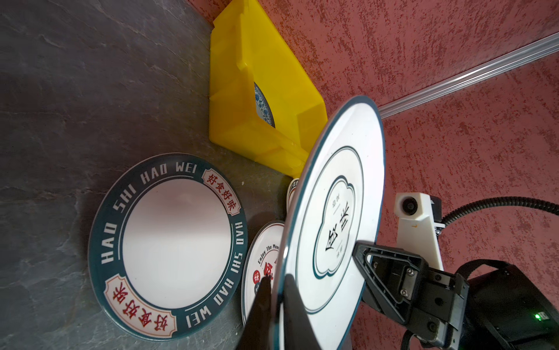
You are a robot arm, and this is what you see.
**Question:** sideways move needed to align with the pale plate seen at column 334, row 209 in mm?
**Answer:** 42 right

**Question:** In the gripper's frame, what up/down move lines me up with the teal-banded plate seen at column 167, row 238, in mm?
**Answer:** 67 down

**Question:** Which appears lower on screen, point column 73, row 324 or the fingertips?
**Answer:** point column 73, row 324

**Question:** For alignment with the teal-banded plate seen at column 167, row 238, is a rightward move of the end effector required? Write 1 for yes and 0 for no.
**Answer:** 0

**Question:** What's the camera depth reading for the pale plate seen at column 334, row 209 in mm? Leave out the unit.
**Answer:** 144

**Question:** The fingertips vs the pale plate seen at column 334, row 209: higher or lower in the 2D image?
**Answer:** lower

